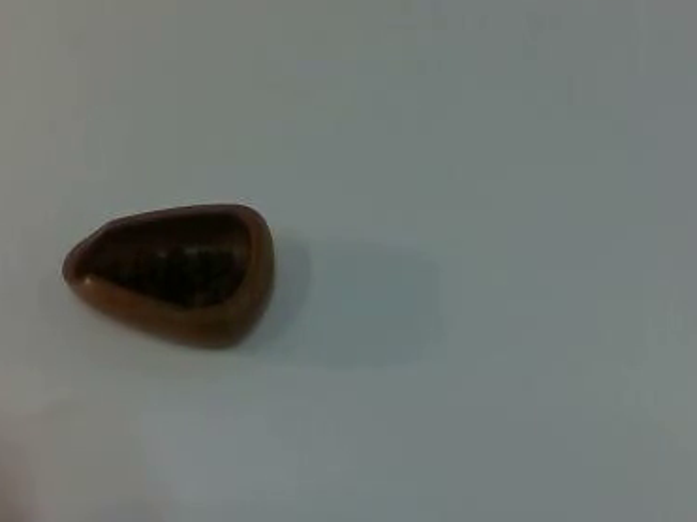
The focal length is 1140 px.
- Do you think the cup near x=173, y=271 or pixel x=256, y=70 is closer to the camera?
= cup near x=173, y=271
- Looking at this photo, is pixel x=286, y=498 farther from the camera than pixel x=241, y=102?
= no
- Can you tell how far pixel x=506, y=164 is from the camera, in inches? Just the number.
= 22.9
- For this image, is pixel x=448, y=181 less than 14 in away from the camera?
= no
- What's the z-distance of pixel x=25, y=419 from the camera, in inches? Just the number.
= 19.0
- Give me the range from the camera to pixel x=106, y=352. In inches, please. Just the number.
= 19.9
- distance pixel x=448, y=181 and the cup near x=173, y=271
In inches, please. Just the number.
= 5.8
